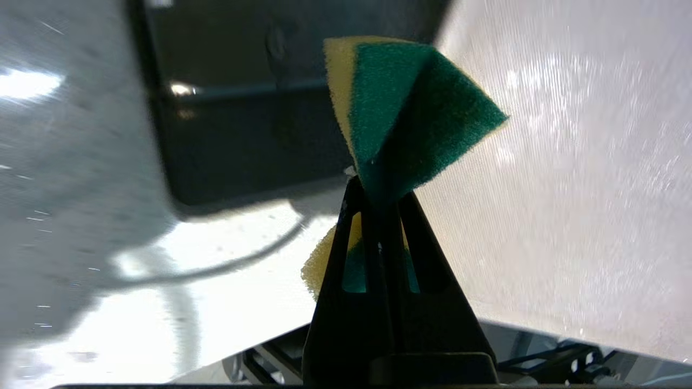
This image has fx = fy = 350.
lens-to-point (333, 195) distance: 23 centimeters
